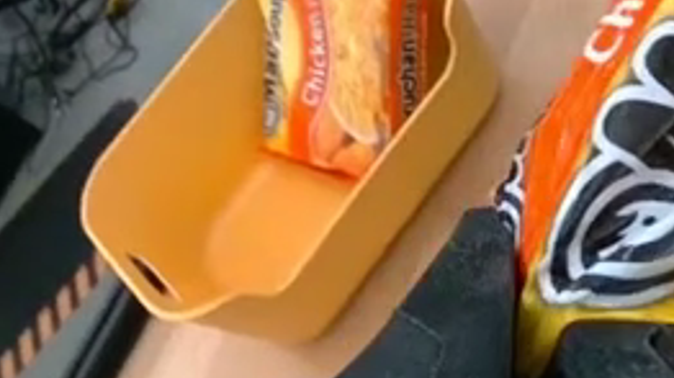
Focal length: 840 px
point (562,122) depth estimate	9.1cm
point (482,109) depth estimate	39.9cm
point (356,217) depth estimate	37.6cm
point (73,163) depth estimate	234.7cm
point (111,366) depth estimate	48.1cm
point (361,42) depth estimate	38.9cm
